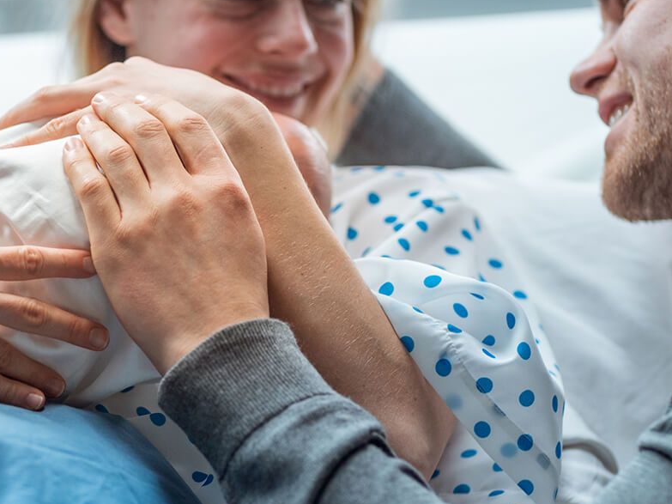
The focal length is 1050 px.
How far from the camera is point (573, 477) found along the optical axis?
3.81 feet

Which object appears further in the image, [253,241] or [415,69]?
[415,69]

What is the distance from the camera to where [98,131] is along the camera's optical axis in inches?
34.9

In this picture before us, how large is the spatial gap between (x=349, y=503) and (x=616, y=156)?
24.1 inches

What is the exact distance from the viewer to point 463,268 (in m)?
1.14

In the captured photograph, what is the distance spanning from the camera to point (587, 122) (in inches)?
82.1

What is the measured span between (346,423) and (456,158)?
3.71 ft

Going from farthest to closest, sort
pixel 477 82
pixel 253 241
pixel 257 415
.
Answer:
pixel 477 82 → pixel 253 241 → pixel 257 415

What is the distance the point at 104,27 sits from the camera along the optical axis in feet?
4.83

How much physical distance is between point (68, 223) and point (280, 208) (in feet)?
0.63

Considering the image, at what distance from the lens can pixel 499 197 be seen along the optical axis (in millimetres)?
1612

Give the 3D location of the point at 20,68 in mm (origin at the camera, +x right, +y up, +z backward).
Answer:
(-655, 382, -2126)

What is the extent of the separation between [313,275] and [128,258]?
174mm

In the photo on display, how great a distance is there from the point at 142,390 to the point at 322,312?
0.56 feet

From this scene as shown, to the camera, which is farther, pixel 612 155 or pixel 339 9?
pixel 339 9

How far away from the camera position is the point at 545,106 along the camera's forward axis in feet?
6.92

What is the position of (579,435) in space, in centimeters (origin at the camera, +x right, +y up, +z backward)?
(27, -21, -122)

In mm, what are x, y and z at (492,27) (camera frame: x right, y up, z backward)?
(326, 471, -2252)

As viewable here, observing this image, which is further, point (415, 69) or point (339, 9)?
point (415, 69)

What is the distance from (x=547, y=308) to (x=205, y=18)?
608 millimetres

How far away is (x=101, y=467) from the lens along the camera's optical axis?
0.75m

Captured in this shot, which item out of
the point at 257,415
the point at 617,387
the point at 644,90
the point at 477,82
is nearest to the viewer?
the point at 257,415

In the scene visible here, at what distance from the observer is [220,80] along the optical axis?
4.64 feet
